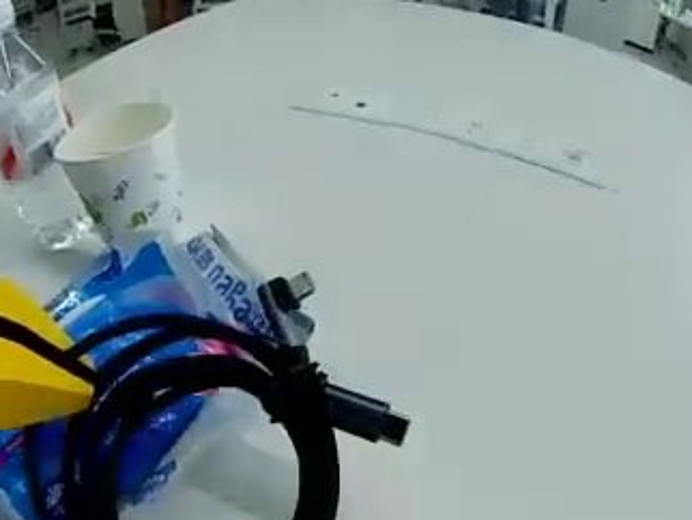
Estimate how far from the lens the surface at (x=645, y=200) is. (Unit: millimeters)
The camera is 321 millimeters from the surface at (x=645, y=200).

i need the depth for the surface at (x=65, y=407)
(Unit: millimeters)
Roughly 115 millimeters.

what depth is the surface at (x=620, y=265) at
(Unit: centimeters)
It's about 26.1 centimeters away.

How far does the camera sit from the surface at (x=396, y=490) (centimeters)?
Estimated at 16.1 centimeters.

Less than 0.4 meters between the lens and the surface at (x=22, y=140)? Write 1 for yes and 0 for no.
1

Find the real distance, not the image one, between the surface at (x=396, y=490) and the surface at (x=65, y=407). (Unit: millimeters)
About 126 millimeters, straight-line.

